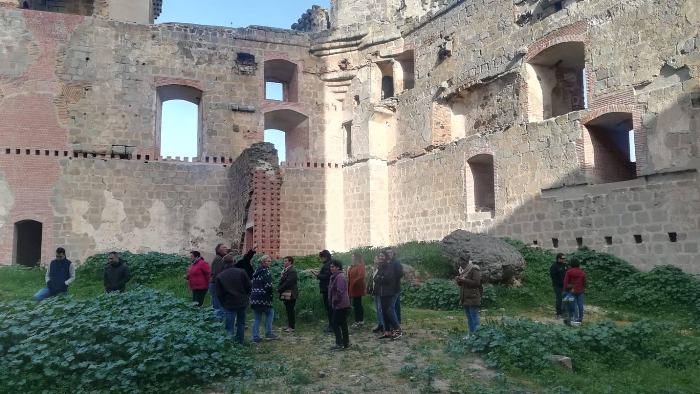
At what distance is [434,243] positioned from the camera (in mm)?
16000

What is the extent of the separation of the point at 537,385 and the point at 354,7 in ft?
55.9

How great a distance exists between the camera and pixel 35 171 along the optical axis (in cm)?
1745

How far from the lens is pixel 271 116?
831 inches

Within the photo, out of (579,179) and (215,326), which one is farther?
(579,179)

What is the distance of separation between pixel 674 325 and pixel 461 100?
982 centimetres

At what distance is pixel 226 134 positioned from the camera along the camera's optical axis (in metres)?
19.4

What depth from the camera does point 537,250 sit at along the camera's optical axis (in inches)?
543

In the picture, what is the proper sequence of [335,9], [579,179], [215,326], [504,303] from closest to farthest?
[215,326], [504,303], [579,179], [335,9]

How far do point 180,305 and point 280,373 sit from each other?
7.82 feet

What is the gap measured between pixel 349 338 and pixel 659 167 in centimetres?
747

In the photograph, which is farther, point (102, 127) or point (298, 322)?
point (102, 127)

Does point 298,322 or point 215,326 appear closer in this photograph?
point 215,326

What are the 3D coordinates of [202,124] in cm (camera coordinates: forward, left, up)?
(1955, 485, 238)

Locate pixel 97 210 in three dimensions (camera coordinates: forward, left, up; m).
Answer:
(17.91, 7.57, -0.41)

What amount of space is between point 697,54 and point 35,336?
1199cm

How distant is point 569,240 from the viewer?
13.5 meters

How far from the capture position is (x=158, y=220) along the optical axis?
18391mm

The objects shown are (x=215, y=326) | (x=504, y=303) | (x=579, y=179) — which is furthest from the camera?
(x=579, y=179)

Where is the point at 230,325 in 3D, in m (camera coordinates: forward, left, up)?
(7.82, 1.57, -1.69)

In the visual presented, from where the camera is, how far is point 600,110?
1294cm

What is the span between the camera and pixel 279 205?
15438 mm

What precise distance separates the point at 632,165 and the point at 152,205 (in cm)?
1351
